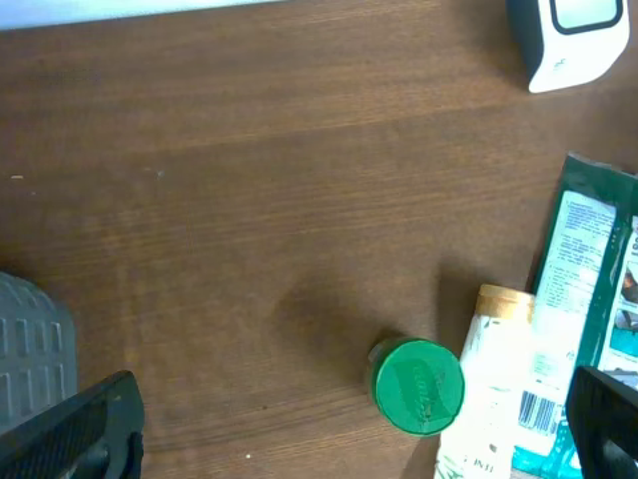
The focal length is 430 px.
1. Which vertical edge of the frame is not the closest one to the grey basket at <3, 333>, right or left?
right
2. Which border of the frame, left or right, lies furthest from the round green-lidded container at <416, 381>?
left
